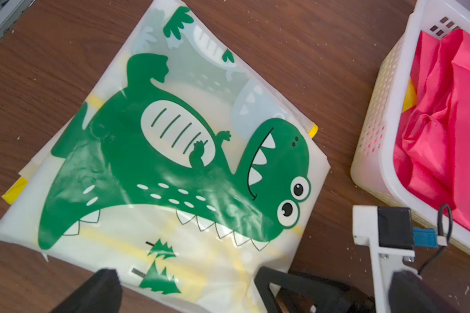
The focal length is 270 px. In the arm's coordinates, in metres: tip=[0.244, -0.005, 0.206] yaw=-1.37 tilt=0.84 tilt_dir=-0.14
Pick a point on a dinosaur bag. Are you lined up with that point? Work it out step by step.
Dinosaur bag: pixel (171, 190)
Spot straight below the gripper: (193, 239)
Error right in the picture ≈ -0.023 m
Error up in the picture ≈ 0.037 m
Picture right, in the arm's axes = (cos(yaw), sin(yaw)) = (cos(-1.37), sin(-1.37)) = (0.199, -0.980)
Picture up, in the arm's axes = (-sin(yaw), cos(yaw)) = (0.980, 0.199)
Move = error right × picture right + error up × picture up = -0.023 × (0.199, -0.980) + 0.037 × (0.980, 0.199) = (0.032, 0.030) m
Target = tip + move = (0.244, -0.005) + (0.032, 0.030) = (0.276, 0.025) m
Length of the move = √(0.032² + 0.030²) = 0.044 m
Lined up (within 0.02 m)? 0.044 ≥ 0.02, so no
